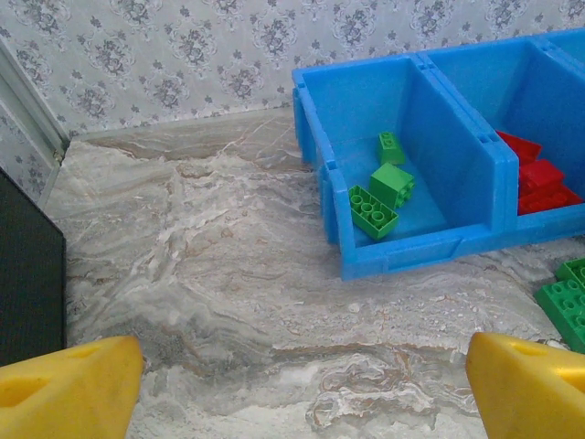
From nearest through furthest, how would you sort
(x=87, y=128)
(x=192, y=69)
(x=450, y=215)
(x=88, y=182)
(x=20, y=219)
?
(x=20, y=219)
(x=450, y=215)
(x=88, y=182)
(x=192, y=69)
(x=87, y=128)

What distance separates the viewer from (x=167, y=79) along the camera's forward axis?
53.4cm

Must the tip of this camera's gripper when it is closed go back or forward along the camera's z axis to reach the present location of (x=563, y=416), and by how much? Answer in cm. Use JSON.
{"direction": "back", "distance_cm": 3.3}

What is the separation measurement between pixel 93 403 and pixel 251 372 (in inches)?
10.24

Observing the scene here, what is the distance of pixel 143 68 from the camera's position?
0.518 metres

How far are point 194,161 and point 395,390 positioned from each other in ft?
1.236

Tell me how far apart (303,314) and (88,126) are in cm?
47.7

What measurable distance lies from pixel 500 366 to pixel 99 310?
0.380 meters

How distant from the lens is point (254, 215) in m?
0.431

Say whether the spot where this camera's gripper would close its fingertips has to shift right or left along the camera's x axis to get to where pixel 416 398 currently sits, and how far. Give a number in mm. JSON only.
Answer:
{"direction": "right", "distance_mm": 98}

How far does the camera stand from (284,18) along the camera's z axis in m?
0.494

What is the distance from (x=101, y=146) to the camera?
53.4cm

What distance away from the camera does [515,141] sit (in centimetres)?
45.3

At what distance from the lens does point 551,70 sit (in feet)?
1.353

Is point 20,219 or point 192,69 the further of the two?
point 192,69

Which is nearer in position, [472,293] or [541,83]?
[472,293]

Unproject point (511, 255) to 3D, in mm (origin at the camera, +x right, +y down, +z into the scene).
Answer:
(226, 37, 375)

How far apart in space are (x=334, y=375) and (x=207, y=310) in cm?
13.7

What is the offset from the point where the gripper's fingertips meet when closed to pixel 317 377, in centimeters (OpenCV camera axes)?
(1.7, 10.1, 21.7)

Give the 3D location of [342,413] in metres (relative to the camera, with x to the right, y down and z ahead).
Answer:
(0.037, 0.158, 0.291)

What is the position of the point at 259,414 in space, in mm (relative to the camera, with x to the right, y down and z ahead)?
(-31, 160, 294)

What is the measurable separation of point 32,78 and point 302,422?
0.571 m

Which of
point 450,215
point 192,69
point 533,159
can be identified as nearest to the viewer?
point 450,215

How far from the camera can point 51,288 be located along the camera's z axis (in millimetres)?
338

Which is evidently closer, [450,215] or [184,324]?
[184,324]

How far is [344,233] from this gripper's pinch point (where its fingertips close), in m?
0.214

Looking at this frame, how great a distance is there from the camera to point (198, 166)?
49.2 cm
